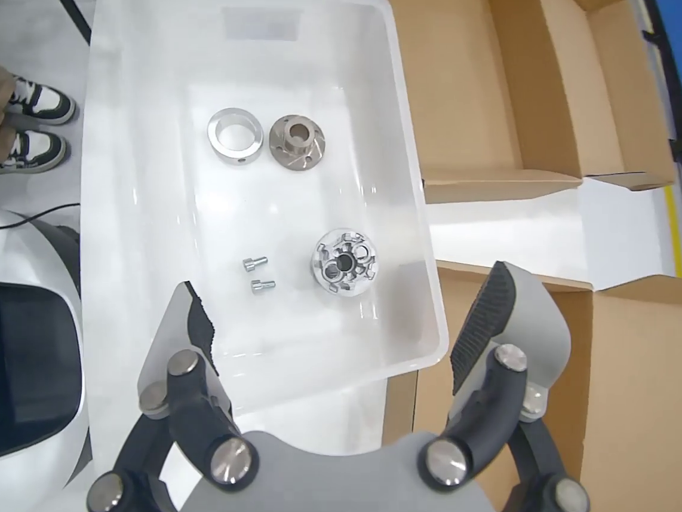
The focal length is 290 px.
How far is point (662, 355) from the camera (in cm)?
29.8
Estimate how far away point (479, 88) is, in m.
0.370
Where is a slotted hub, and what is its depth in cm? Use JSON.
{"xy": [343, 261], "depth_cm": 24.9}
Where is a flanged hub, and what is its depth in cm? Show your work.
Location: (297, 142)
Edge pixels: (269, 143), (325, 143)
Apparent size = 325 - 269 = 56 px
Actual size ≈ 5.7 cm
Distance = focal length * actual size / apparent size = 290 * 5.7 / 56 = 29.5 cm
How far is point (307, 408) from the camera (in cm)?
27.3
